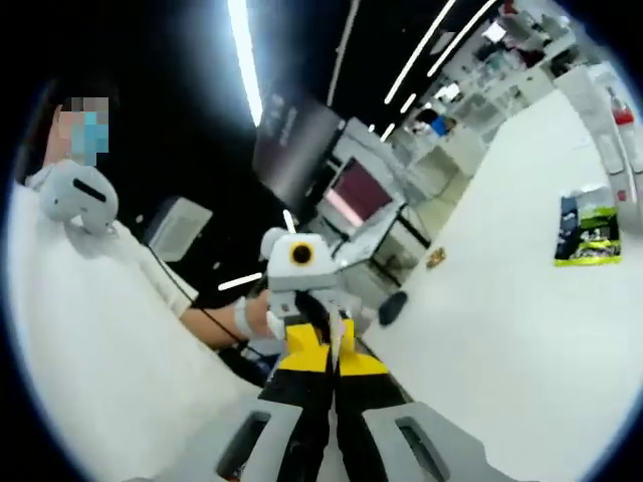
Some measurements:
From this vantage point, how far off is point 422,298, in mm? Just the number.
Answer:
430
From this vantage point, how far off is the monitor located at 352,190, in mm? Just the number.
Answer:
814
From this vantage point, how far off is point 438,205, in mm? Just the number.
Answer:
2921
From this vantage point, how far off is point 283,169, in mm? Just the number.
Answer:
852
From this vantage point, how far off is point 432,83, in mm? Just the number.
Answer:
3499
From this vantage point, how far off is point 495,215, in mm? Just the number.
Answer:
377
